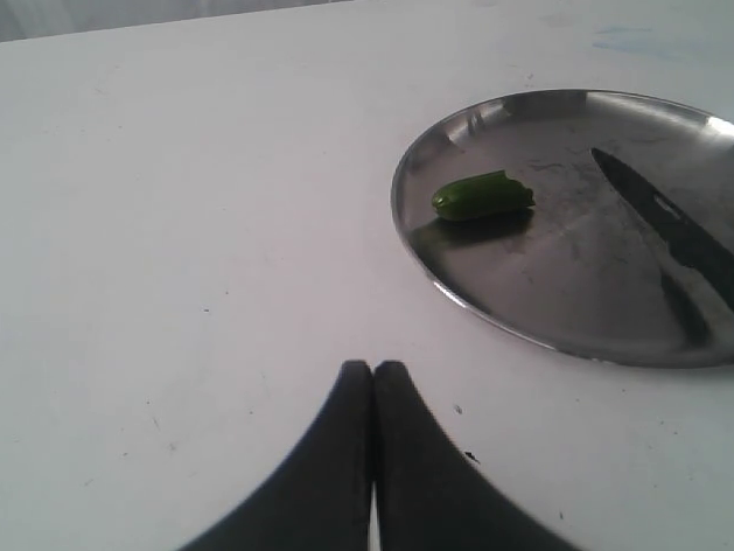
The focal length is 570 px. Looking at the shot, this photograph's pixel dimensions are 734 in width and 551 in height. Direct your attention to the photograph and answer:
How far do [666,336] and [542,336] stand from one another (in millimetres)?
59

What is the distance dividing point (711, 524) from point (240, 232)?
278 mm

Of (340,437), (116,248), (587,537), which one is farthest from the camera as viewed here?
(116,248)

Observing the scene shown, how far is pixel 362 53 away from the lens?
1.864 ft

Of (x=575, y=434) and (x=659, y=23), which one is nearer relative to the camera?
(x=575, y=434)

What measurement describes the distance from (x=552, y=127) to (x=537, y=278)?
164 millimetres

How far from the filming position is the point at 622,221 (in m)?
0.35

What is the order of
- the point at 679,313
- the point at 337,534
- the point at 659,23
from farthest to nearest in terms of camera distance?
the point at 659,23 > the point at 679,313 > the point at 337,534

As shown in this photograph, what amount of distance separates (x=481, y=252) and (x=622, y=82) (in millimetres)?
261

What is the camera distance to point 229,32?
0.63 metres

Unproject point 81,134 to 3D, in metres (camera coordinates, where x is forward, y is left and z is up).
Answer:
(0.470, 0.234, 0.115)

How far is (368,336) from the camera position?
0.29 m

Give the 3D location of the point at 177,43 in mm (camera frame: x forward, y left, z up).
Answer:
(613, 204, 250)

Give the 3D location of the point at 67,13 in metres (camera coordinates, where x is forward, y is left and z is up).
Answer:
(0.647, 0.341, 0.298)

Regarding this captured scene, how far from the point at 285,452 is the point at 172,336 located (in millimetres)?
94

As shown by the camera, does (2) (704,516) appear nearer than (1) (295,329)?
Yes

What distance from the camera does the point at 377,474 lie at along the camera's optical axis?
9.6 cm

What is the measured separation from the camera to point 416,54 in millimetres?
558

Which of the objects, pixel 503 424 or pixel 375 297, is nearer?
pixel 503 424

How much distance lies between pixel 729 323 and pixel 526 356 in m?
0.10

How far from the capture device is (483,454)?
0.796 feet

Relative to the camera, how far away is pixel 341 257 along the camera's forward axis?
0.34m

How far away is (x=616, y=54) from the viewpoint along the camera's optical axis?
52.8cm
